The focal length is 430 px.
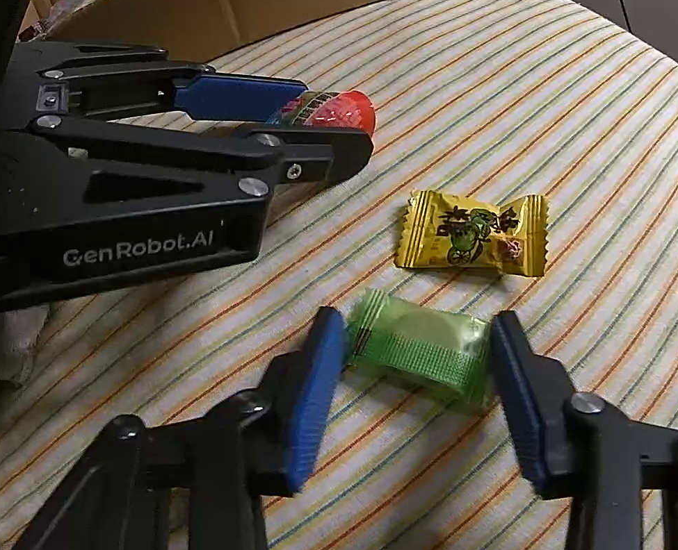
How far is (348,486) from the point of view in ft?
0.356

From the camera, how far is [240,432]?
0.239ft

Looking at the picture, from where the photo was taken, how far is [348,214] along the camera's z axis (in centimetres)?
14.6

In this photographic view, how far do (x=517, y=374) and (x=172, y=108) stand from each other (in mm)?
143

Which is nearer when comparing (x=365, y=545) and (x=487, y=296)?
(x=365, y=545)

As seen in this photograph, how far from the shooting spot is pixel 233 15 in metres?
0.178

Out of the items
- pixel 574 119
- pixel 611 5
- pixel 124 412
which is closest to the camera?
pixel 124 412

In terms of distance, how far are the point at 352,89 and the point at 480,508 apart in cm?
16.5

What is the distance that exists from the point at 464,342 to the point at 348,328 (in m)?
0.033

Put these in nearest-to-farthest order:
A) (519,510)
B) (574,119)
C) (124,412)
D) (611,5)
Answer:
(519,510) → (124,412) → (574,119) → (611,5)

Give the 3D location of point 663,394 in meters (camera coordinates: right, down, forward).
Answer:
(0.096, 0.041, 0.100)

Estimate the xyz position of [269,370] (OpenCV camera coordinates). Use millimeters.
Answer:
(-16, 22, 96)

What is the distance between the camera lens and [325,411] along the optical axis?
0.095 metres

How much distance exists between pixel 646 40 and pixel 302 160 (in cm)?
50.9

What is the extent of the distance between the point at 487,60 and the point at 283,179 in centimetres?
11.7

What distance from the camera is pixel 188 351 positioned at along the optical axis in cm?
13.1

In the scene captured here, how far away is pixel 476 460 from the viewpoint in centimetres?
10.6

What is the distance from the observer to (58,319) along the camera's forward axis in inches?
5.62

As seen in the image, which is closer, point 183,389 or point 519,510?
point 519,510

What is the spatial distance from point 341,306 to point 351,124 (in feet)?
0.214

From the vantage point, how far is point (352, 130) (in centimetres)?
14.2

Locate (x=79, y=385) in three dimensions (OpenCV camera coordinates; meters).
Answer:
(-0.094, 0.042, 0.131)

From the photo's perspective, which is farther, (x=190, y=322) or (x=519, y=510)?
(x=190, y=322)
